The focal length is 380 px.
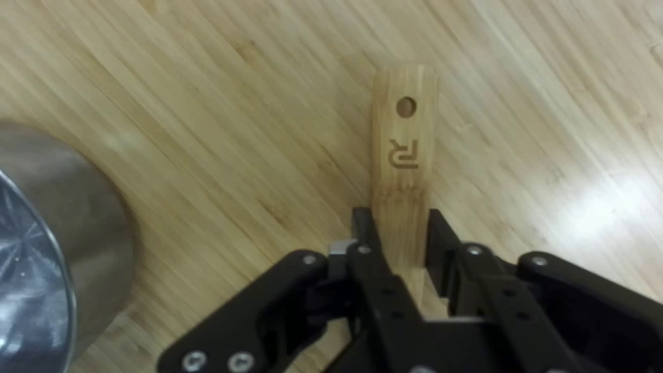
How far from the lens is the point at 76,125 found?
164mm

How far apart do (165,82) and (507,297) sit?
0.493 ft

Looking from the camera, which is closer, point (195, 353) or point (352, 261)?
point (195, 353)

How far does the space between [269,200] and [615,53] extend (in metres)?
0.159

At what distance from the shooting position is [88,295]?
13.4 centimetres

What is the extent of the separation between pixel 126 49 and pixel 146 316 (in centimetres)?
12.3

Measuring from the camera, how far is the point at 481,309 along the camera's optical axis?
0.099 metres

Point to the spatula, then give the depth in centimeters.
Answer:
(404, 178), 14.8 centimeters

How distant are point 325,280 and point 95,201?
3.88 inches

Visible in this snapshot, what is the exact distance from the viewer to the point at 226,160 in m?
0.168

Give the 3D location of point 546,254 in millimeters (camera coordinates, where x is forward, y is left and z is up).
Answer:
(122, -69, -21)

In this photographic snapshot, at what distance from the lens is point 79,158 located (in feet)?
0.517

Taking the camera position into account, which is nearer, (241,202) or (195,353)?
(195,353)

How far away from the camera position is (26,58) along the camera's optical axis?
6.26 inches

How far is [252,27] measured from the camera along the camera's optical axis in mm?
157

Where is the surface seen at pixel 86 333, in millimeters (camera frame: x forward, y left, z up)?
(139, 89, -53)

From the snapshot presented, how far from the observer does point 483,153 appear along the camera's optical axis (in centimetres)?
16.7

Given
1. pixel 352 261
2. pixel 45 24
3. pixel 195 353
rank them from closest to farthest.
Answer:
pixel 195 353 < pixel 352 261 < pixel 45 24
